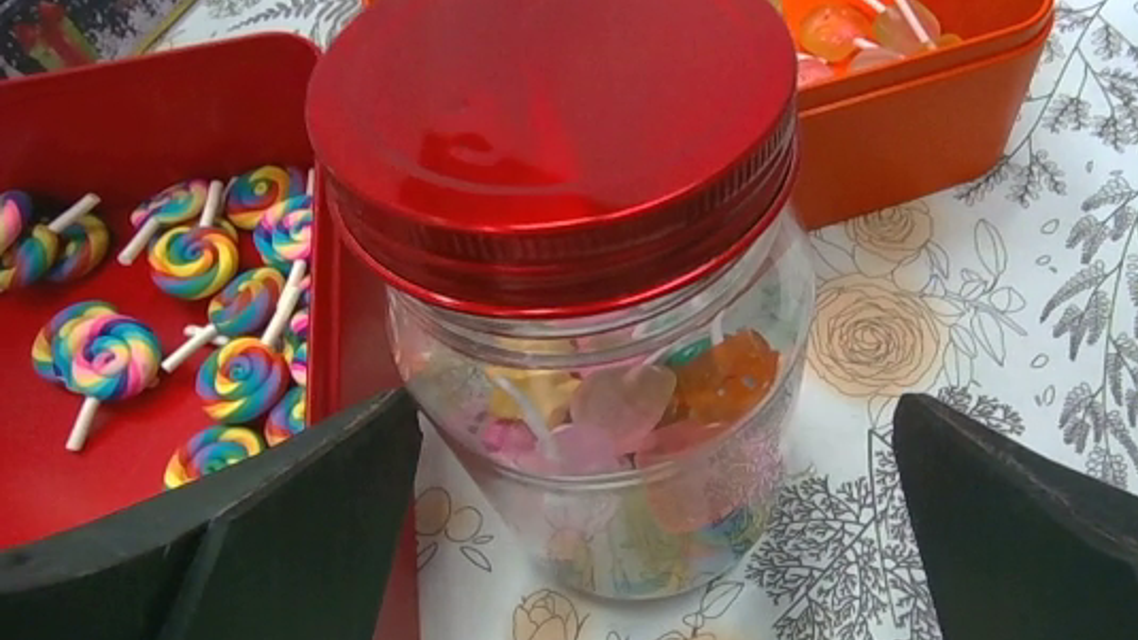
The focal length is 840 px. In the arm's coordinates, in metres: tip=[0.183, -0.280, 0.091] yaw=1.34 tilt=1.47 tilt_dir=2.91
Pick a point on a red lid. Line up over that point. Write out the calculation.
Red lid: at (549, 126)
Going straight down, the gripper lands at: (656, 410)
Offset right in the image ≈ -0.008 m
Offset up in the image ≈ 0.003 m
Image right, in the arm's axes = (cos(yaw), sin(yaw)) = (cos(1.34), sin(1.34)) = (0.229, 0.973)
Image up, in the arm's axes = (-sin(yaw), cos(yaw)) = (-0.973, 0.229)
Move = offset right · image right + offset up · image up = -0.008 · (0.229, 0.973) + 0.003 · (-0.973, 0.229) = (-0.005, -0.007) m
Goal = tip + move = (0.183, -0.280) + (-0.005, -0.007) = (0.178, -0.287) m
Distance to move = √((-0.005)² + (-0.007)²) = 0.009 m
Already lined up (within 0.02 m)? 0.009 < 0.02, so yes
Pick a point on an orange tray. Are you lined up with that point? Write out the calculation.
Orange tray: at (905, 130)
Going straight down, the gripper lands at: (656, 410)
Offset right in the image ≈ 0.065 m
Offset up in the image ≈ 0.102 m
Image right, in the arm's axes = (cos(yaw), sin(yaw)) = (cos(1.34), sin(1.34)) = (0.229, 0.973)
Image up, in the arm's axes = (-sin(yaw), cos(yaw)) = (-0.973, 0.229)
Move = offset right · image right + offset up · image up = 0.065 · (0.229, 0.973) + 0.102 · (-0.973, 0.229) = (-0.084, 0.087) m
Goal = tip + move = (0.183, -0.280) + (-0.084, 0.087) = (0.099, -0.193) m
Distance to move = √((-0.084)² + 0.087²) = 0.121 m
Lined up (within 0.02 m)? 0.121 ≥ 0.02, so no
